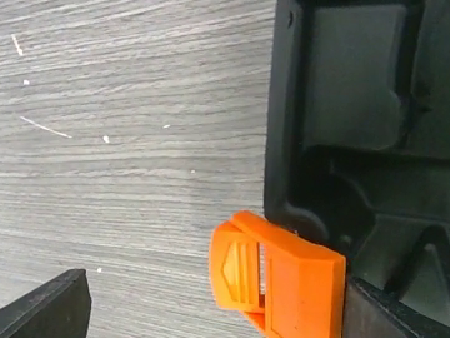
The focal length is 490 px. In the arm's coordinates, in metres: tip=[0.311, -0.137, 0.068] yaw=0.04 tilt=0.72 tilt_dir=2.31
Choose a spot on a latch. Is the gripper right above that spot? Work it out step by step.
Latch: pixel (275, 302)
Going straight down, the gripper lands at: (223, 274)
Offset right in the picture ≈ 0.021 m
Offset up in the picture ≈ 0.000 m
Picture right, in the arm's axes = (cos(yaw), sin(yaw)) = (cos(0.04), sin(0.04)) = (0.999, 0.040)
Picture up, in the arm's axes = (-sin(yaw), cos(yaw)) = (-0.040, 0.999)
Move = offset right · picture right + offset up · picture up = 0.021 · (0.999, 0.040) + 0.000 · (-0.040, 0.999) = (0.021, 0.001) m
Goal = tip + move = (0.311, -0.137) + (0.021, 0.001) = (0.332, -0.136) m
Distance to move = √(0.021² + 0.001²) = 0.021 m
Lined up (within 0.02 m)? 0.021 ≥ 0.02, so no
